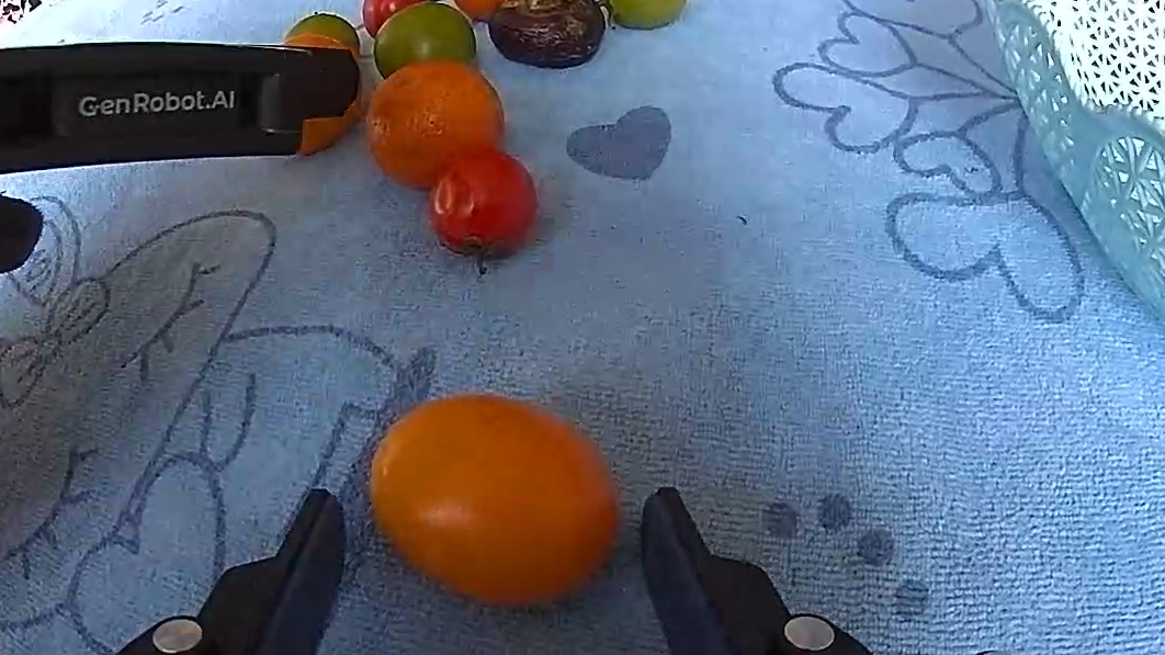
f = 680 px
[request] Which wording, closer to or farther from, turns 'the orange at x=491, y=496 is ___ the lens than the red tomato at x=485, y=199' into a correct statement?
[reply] closer to
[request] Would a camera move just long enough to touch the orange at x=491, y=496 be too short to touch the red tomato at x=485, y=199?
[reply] yes
